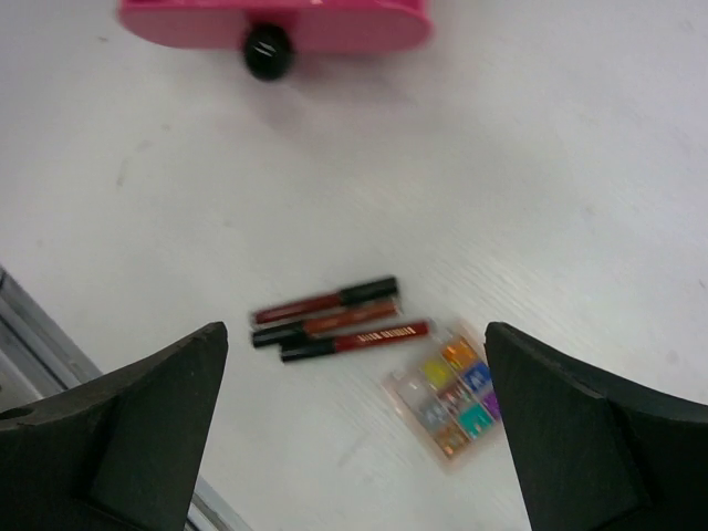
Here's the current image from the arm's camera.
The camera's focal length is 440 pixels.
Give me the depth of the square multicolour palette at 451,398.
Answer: 0.276 m
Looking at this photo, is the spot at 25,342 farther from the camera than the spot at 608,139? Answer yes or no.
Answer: yes
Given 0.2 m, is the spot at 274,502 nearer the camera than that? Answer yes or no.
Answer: no
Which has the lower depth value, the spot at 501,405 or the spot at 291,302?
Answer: the spot at 501,405
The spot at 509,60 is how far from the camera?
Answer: 0.291 m
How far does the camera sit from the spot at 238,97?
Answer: 0.321 m
